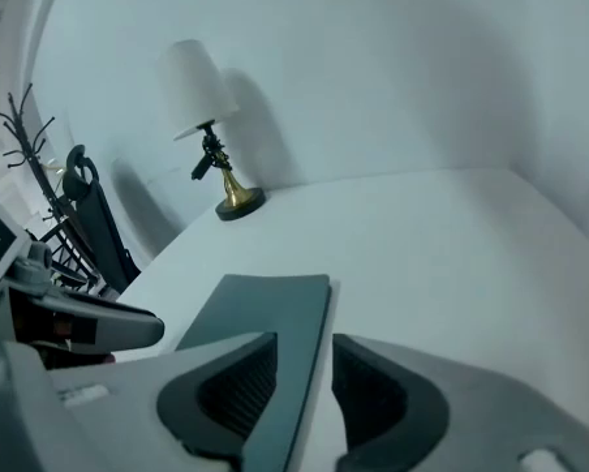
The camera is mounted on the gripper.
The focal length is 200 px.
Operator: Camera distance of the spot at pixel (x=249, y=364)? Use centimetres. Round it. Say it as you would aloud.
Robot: Eight centimetres.
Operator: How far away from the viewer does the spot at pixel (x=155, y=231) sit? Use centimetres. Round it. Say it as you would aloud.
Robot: Ninety-three centimetres.
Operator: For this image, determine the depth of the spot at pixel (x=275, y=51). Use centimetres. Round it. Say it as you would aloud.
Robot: Thirty-four centimetres.
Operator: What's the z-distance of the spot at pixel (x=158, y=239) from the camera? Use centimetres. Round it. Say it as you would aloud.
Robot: Ninety-seven centimetres.
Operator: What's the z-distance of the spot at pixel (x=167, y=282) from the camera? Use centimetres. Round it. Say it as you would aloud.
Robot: Thirty-three centimetres.
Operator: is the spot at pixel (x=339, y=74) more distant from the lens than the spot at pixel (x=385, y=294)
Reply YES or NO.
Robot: YES.
